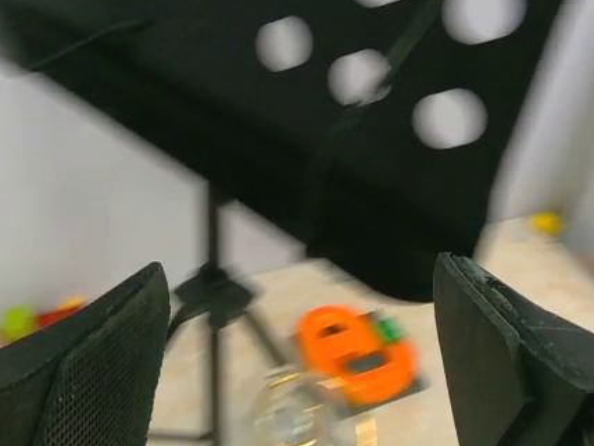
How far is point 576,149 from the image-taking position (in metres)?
0.952

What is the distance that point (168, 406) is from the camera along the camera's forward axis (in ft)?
2.286

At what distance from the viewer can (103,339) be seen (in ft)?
0.328

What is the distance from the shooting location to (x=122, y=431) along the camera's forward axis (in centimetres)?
11.0

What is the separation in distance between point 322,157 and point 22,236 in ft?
1.763

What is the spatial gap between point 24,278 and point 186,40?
526 mm

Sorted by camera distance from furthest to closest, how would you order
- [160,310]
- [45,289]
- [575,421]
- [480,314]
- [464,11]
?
[45,289] > [464,11] > [160,310] > [480,314] > [575,421]

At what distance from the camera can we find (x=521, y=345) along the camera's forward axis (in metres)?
0.092

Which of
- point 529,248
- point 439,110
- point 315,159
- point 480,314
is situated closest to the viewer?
point 480,314

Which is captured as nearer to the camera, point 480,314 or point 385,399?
point 480,314

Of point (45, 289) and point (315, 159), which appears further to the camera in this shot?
point (45, 289)

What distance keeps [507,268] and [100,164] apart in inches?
23.64

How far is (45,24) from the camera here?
392 mm

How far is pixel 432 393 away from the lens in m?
0.733

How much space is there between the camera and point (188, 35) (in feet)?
1.008

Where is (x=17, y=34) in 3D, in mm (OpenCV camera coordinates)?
(-183, -124, 389)

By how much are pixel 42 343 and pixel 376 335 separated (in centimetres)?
69.7

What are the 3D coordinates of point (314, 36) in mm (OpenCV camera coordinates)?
(8, -80, 255)

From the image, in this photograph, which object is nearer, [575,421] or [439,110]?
[575,421]

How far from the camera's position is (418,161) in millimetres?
243

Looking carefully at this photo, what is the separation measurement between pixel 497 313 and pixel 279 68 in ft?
0.634

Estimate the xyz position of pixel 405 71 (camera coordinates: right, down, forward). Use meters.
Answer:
(0.043, -0.060, 0.232)

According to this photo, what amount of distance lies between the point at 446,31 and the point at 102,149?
0.524 meters
